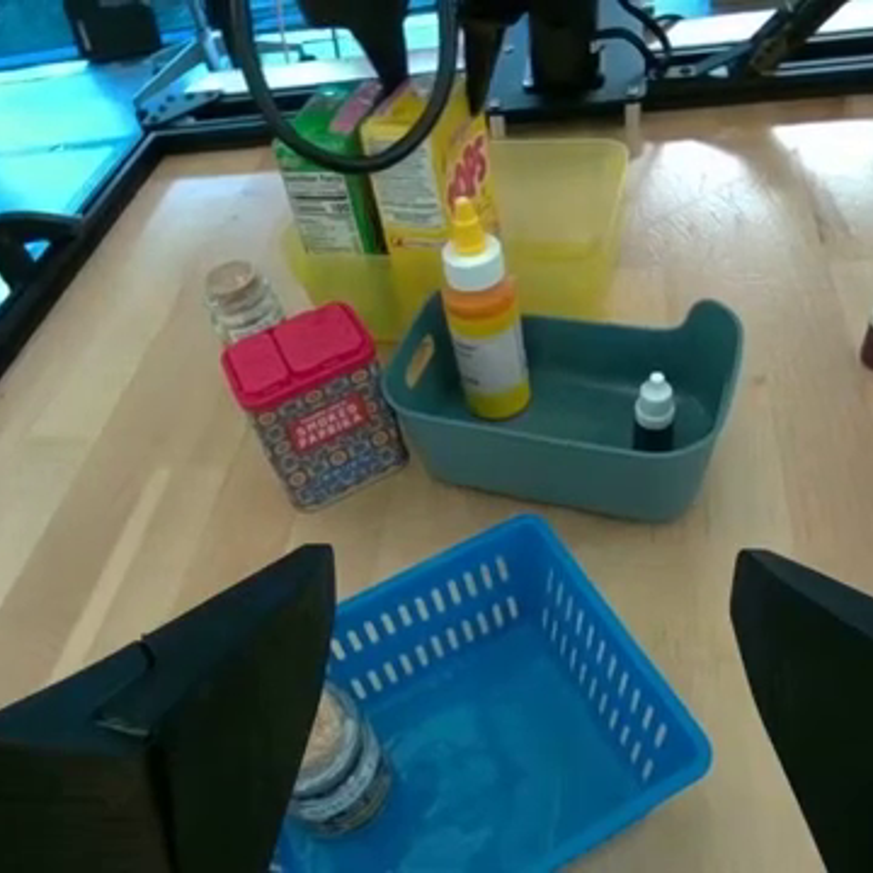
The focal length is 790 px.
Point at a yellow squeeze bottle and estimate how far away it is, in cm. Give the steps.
Pixel: (481, 289)
Edge pixels: (447, 315), (516, 301)
Apparent size = √((516 - 447)² + (315 - 301)²) = 70 px
Actual size ≈ 3.3 cm
Depth = focal length · actual size / apparent size = 790 · 3.3 / 70 = 37.2 cm
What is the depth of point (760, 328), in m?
0.435
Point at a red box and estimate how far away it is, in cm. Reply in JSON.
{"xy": [301, 372], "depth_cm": 34.5}
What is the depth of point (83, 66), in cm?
332.6
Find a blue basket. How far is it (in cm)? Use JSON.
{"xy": [539, 731], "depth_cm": 30.0}
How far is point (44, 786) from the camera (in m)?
0.046
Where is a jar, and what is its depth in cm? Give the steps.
Pixel: (243, 304)
Edge pixels: (208, 314), (267, 285)
Apparent size = √((267 - 208)² + (314 - 285)²) = 66 px
Actual size ≈ 3.7 cm
Depth = focal length · actual size / apparent size = 790 · 3.7 / 66 = 44.3 cm
